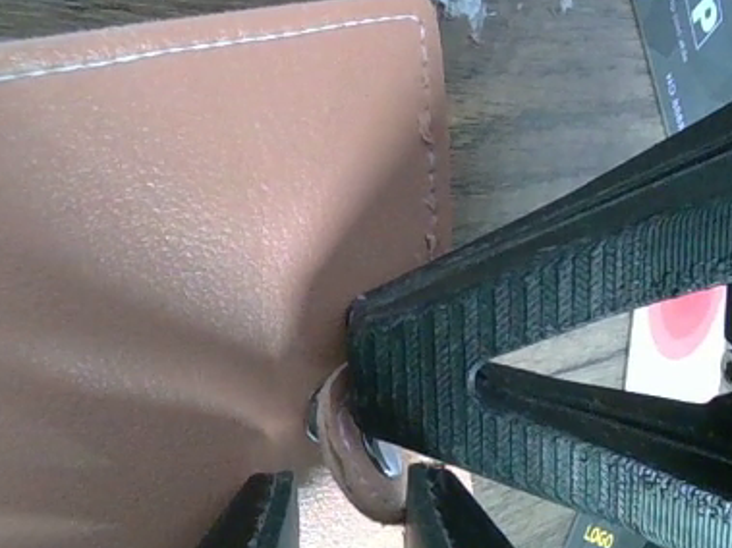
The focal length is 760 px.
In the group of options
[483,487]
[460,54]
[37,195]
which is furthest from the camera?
[483,487]

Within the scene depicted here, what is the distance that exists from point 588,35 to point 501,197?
0.041 metres

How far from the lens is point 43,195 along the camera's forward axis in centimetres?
7.4

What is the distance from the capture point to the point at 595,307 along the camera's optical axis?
0.085 meters

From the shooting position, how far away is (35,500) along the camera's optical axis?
83 mm

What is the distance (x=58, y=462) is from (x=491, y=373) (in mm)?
54

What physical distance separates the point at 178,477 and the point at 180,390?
0.011 metres

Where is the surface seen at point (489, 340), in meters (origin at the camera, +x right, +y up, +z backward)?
(0.014, -0.008, -0.088)

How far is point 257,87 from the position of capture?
8.6 centimetres

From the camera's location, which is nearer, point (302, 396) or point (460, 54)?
point (302, 396)

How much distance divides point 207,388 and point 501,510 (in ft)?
0.316

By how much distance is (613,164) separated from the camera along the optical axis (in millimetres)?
170

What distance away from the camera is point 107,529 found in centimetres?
8.8

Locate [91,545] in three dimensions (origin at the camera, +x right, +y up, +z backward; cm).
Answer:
(-3.2, -3.1, -8.7)

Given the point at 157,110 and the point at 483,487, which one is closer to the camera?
the point at 157,110

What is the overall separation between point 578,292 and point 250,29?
0.047 m

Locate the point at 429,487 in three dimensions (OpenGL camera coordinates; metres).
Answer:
(0.007, -0.024, -0.087)

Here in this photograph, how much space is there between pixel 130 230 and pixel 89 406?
2.0 cm

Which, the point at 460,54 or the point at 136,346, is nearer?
the point at 136,346

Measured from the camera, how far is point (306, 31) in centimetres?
8.8

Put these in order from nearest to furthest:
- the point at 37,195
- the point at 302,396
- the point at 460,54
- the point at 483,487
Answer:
the point at 37,195
the point at 302,396
the point at 460,54
the point at 483,487

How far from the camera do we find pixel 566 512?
18.3cm

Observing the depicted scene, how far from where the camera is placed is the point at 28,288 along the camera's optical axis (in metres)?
0.076
